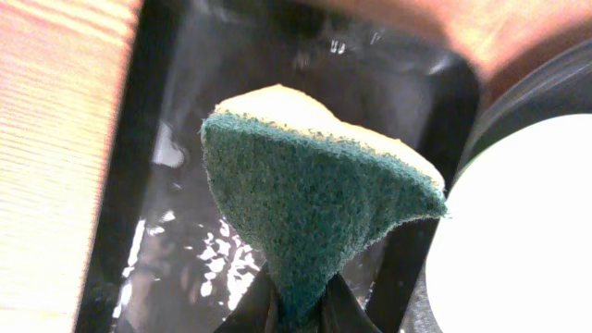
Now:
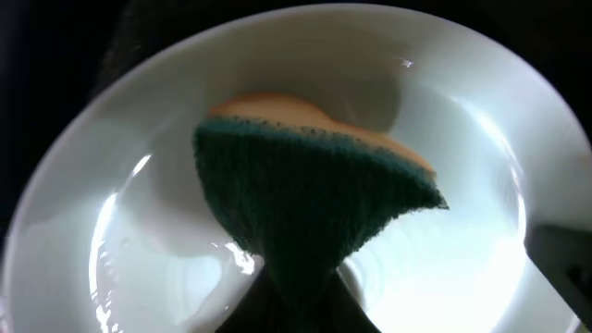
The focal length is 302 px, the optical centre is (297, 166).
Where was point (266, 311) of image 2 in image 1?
on the gripper
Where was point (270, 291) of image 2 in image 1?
on the gripper
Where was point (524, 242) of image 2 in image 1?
out of view
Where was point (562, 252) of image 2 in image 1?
out of view
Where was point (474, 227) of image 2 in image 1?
out of view
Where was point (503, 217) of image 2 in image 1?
out of view
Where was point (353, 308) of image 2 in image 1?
on the gripper
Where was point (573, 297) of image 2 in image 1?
out of view
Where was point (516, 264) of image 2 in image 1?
out of view
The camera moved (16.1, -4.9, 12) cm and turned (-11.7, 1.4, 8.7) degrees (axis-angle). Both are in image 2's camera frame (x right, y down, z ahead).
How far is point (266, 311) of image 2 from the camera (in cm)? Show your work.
In image 1: it moves with the camera, so can't triangulate
Estimated depth ≈ 6.2 cm
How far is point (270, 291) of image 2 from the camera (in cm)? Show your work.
In image 1: it moves with the camera, so can't triangulate
Estimated depth ≈ 7.0 cm
